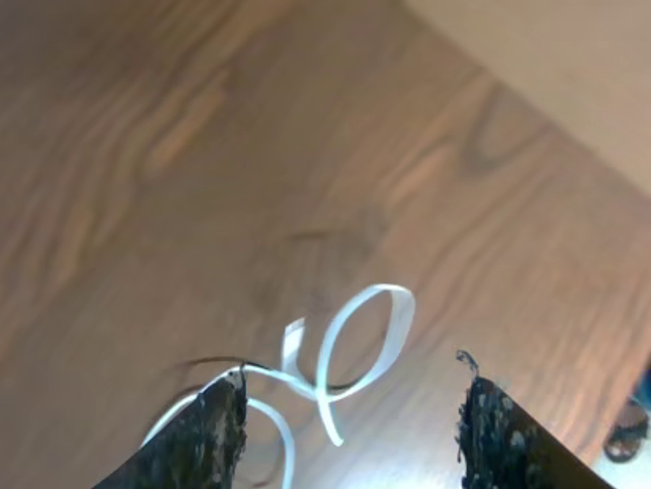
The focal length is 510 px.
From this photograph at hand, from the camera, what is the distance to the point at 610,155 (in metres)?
0.472

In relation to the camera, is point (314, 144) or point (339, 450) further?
point (314, 144)

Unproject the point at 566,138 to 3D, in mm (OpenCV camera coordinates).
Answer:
(233, -103, 484)

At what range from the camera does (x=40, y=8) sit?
16.98 inches

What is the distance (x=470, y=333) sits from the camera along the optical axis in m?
0.441

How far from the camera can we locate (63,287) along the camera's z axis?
0.400 metres

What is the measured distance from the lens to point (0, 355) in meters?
0.386

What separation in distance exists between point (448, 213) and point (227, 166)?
0.645 ft

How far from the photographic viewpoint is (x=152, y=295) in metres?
0.408

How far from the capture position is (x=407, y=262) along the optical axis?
44.2 cm

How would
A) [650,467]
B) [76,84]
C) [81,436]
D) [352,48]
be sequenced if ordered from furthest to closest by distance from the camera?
[650,467], [352,48], [76,84], [81,436]

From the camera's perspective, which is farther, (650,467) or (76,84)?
(650,467)

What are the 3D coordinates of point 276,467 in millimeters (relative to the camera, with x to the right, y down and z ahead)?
(-38, 175, 401)

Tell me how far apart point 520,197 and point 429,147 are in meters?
0.098

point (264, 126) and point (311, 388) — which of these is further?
point (264, 126)

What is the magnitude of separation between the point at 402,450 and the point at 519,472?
15.10 inches

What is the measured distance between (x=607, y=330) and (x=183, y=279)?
38.0cm

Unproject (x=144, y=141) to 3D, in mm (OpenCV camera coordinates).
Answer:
(-149, -85, 426)

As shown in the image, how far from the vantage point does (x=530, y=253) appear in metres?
0.460

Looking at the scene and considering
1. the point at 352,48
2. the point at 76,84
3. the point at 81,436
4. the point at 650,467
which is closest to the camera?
the point at 81,436

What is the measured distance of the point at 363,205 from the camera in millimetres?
444

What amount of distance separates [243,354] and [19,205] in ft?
0.686

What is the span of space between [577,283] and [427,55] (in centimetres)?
25.3
